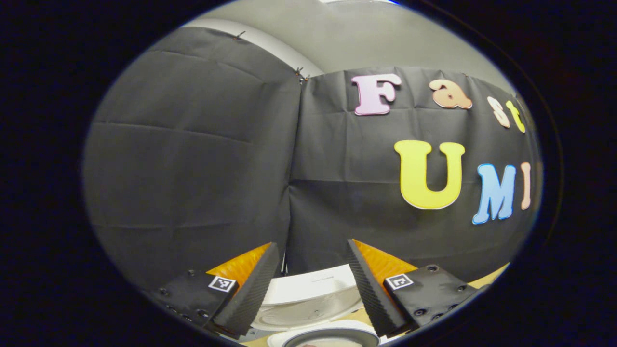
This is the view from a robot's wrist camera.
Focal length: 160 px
Question: How far does the spot at pixel (x=283, y=272) lie from the point of view of this shot, in centimetres? Reply in plain English.
Answer: It's roughly 72.7 cm from the lens.

Question: Would you say the spot at pixel (x=213, y=246) sits under 120 cm away from the camera? Yes or no?
Answer: Yes.

Question: The spot at pixel (x=301, y=126): more than 56 cm from the lens or not? Yes or no?
Answer: Yes.

Question: need distance the spot at pixel (x=433, y=120) to the spot at pixel (x=392, y=215)
Measure in centimetres. Reply in plain English.
Answer: Approximately 55.1 cm.

Question: Is the spot at pixel (x=261, y=88) farther from the camera than the spot at pixel (x=433, y=120), or is it the other way around? Reply in plain English.
Answer: The spot at pixel (x=261, y=88), I'd say.

Question: Which is farther out, the spot at pixel (x=294, y=215) or the spot at pixel (x=392, y=215)? Reply in plain English.
Answer: The spot at pixel (x=294, y=215), I'd say.

